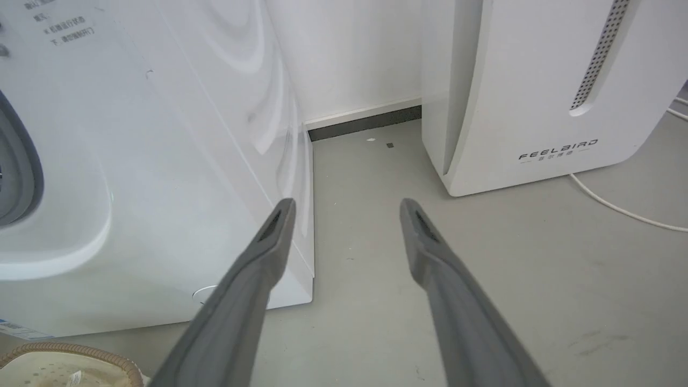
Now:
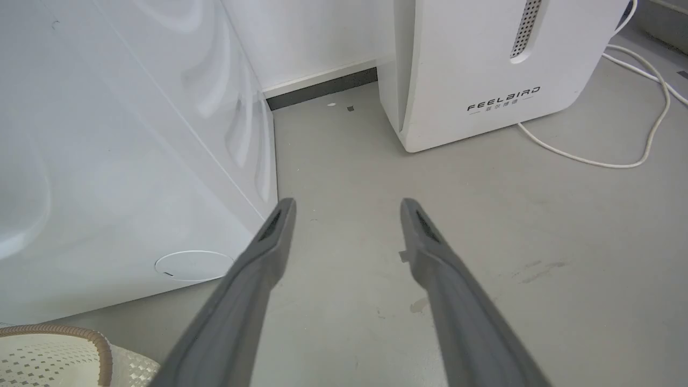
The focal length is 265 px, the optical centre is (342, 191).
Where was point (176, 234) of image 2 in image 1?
[220, 267]
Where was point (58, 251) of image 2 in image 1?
[105, 273]
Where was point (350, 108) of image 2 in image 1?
[390, 145]
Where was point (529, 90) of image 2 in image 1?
[586, 142]
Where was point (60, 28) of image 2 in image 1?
[153, 75]
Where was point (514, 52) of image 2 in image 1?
[573, 105]
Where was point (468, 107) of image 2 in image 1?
[520, 156]
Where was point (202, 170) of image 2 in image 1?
[257, 208]
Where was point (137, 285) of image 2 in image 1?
[170, 310]
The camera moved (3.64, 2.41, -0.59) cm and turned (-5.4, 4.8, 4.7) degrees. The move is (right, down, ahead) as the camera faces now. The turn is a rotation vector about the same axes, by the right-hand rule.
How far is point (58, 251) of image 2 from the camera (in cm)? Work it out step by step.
In image 1: (105, 273)
Lens distortion: too large to triangulate
Depth by eye ≈ 31.7 cm
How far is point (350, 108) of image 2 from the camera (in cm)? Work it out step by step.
In image 1: (390, 145)
Lens distortion: small
Corrected for the turn = (390, 145) rotated by (5.4, -4.8, -4.7) degrees = (363, 116)
Shift in x = 363 − 350 = 13 px
Pixels from centre = 363 − 342 = 21 px
Depth = (focal length × move right − pixels from centre × move ahead) / shift = (265 × 3.64 − 21 × (-0.59)) / 13 = (964.6 − (-12.39)) / 13 = 976.99 / 13 = 75.2 cm
